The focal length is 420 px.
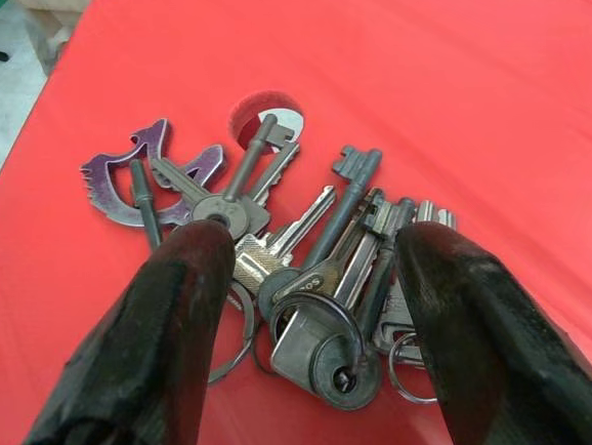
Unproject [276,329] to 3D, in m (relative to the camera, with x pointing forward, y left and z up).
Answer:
(0.123, 0.006, -0.031)

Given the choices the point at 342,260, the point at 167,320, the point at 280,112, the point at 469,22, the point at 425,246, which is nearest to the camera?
the point at 167,320

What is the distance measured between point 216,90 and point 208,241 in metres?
0.104

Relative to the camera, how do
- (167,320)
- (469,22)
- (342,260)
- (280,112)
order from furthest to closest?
(280,112) → (469,22) → (342,260) → (167,320)

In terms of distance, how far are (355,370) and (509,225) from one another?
6.2 cm

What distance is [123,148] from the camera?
177 mm

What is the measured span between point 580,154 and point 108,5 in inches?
9.11

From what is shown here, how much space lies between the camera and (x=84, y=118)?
19.0 cm

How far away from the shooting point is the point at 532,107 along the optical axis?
131mm

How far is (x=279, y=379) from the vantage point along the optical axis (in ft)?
0.404

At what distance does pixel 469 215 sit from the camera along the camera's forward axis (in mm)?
128

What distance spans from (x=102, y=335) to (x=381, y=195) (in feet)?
0.317

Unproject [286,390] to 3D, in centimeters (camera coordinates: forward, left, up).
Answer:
(12.1, 0.3, -4.8)

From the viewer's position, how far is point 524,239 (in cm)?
11.9

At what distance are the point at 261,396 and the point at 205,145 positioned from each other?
0.320 ft

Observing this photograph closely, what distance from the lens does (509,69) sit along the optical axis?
0.139 meters

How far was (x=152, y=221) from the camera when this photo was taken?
0.150 meters

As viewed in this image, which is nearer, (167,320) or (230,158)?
(167,320)

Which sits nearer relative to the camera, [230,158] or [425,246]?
[425,246]

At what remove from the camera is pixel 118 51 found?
0.203 meters

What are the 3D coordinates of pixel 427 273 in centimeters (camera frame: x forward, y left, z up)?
(8.4, -2.7, -1.0)

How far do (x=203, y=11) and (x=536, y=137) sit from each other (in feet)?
0.512

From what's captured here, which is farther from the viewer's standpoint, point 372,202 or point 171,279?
point 372,202
